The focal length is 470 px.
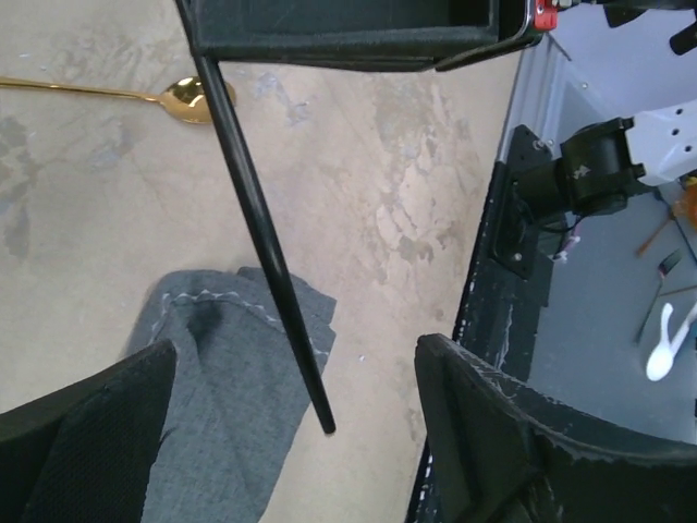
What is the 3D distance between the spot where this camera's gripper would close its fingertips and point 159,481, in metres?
0.196

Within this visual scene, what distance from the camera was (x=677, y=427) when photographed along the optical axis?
709 mm

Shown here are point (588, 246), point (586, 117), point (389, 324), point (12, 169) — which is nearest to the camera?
point (12, 169)

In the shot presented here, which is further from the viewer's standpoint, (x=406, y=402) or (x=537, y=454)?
(x=406, y=402)

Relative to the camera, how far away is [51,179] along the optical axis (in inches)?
11.81

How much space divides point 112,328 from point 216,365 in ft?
0.241

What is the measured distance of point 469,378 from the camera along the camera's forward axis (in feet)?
0.371

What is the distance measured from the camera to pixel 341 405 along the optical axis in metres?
0.396

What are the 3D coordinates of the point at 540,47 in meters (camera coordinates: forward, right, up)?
(0.688, 0.277, 0.309)

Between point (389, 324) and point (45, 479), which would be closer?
point (45, 479)

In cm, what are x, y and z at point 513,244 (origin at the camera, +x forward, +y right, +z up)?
(55.4, 19.1, 2.0)

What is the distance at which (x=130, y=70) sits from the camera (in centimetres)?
34.4

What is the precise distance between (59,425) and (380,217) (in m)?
0.395

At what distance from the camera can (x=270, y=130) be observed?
40.6 centimetres

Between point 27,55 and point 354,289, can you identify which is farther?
point 354,289

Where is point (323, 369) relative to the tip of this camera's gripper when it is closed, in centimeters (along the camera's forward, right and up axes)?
(24.5, -0.6, -6.5)

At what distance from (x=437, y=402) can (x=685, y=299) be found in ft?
2.755

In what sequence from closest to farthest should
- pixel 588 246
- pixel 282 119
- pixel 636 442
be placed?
pixel 636 442
pixel 282 119
pixel 588 246

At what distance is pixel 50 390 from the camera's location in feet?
0.912

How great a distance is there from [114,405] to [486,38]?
0.424 ft

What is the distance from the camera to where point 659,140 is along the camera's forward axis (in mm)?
436

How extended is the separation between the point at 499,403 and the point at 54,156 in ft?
1.064

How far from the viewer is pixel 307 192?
1.367 ft

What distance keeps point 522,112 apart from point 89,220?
54.4 cm

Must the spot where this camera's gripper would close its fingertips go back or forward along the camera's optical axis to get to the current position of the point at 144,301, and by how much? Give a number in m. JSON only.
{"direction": "forward", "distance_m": 0.173}

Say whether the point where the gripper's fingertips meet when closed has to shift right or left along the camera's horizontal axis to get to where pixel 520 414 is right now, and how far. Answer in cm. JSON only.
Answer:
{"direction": "right", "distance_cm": 4.6}

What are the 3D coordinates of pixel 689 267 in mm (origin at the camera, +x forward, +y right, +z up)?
(832, 592, -10)
